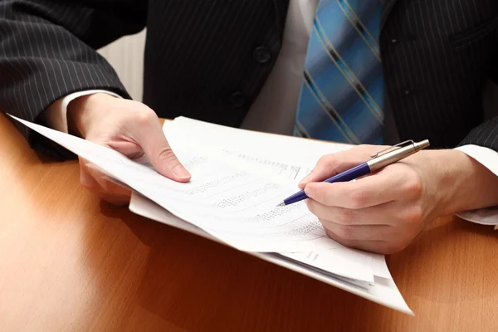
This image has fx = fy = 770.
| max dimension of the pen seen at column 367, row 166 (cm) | 13.0 |
